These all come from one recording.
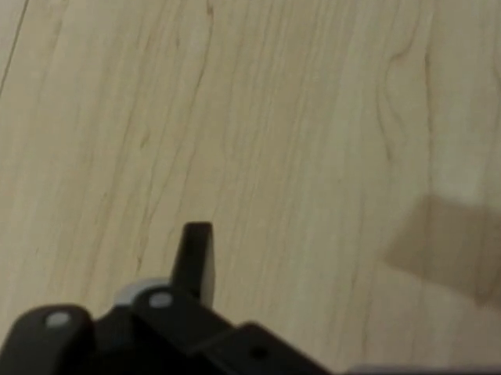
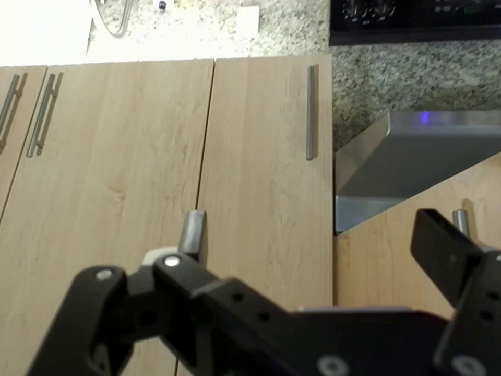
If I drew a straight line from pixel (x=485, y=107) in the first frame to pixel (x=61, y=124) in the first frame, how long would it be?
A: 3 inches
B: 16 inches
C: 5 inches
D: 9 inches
D
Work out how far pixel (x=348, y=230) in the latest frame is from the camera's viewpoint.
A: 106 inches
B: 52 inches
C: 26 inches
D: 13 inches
C
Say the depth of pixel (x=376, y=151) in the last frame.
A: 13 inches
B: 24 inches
B
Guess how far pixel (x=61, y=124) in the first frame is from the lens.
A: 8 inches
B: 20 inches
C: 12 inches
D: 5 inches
C
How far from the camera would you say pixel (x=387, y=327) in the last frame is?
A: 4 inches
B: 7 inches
A
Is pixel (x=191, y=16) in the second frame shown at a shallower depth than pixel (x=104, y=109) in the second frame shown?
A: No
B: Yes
A
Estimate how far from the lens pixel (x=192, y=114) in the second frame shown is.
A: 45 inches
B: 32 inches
B
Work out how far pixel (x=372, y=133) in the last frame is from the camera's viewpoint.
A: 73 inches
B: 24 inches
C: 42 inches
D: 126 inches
B
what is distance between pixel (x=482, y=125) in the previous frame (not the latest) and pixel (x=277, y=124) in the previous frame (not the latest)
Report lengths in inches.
3 inches
